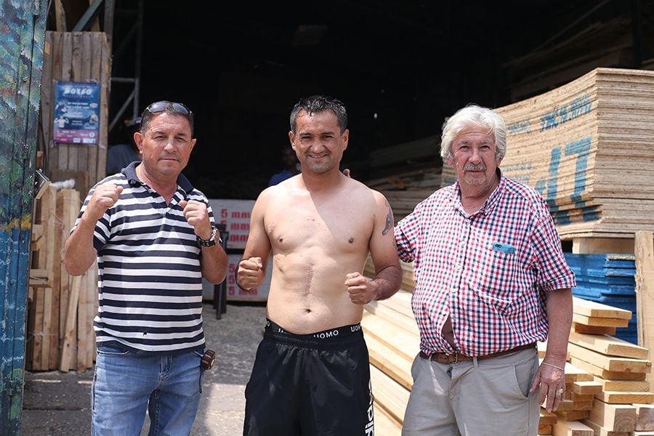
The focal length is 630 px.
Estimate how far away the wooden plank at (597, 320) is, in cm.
346.3
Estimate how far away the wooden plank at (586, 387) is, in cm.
320.5
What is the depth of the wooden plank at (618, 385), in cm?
326.0
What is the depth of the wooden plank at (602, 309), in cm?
345.3
